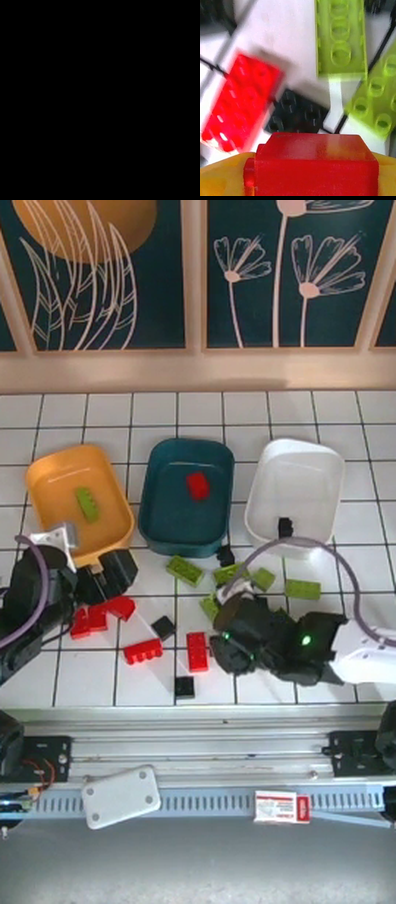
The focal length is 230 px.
Input: the red brick at (312, 188) less than 0.06 m from the end effector fingertips
Return a boolean.
Output: true
